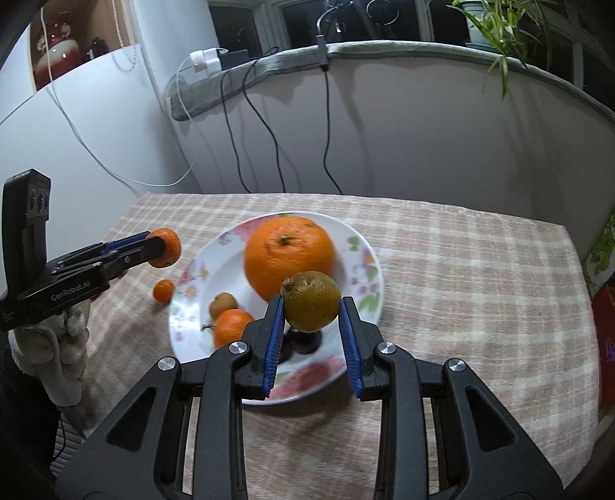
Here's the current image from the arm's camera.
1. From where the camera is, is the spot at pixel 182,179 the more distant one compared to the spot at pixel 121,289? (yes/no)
yes
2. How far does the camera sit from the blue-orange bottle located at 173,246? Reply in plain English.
This photo doesn't show any blue-orange bottle.
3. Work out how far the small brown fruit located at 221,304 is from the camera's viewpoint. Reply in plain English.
The distance between the camera and the small brown fruit located at 221,304 comes out to 17.9 cm.
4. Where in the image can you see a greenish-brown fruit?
312,307
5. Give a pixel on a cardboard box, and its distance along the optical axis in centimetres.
There isn't a cardboard box in this view.
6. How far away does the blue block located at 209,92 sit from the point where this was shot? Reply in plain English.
I can't find the blue block in this picture.
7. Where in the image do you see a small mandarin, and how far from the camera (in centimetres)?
231,331, 14.9 cm
